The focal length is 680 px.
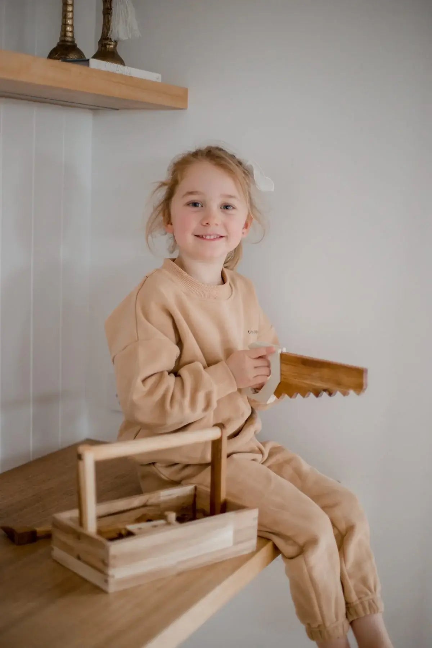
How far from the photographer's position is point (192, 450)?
3.54ft

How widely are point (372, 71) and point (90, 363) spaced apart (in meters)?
0.84

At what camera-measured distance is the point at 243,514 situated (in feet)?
3.13

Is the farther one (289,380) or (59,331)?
(59,331)

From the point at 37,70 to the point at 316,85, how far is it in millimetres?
502

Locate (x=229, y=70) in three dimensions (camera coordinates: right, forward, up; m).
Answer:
(0.03, 1.32, 0.49)

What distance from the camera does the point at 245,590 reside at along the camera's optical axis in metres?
1.43

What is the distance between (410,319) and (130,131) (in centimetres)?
70

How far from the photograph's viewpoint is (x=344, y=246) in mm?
1254

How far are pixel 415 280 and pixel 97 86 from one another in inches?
25.5

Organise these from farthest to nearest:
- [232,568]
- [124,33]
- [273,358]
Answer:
[124,33], [273,358], [232,568]

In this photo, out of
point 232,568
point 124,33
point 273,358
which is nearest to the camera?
point 232,568

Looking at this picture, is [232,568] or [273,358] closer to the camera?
[232,568]

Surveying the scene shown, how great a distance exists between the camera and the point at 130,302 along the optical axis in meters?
1.12

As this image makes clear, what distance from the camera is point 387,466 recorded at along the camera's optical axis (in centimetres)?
126

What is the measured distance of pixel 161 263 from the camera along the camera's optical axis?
1437 millimetres

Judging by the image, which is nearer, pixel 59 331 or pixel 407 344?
pixel 407 344

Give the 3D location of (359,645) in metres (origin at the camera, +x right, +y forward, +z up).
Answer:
(0.21, 1.01, -0.48)

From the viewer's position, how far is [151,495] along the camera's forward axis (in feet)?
3.27

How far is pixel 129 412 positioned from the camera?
3.41ft

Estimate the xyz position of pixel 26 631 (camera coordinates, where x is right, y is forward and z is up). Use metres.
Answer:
(-0.22, 0.77, -0.35)

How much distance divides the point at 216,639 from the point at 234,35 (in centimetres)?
124

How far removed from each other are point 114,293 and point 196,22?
58 cm
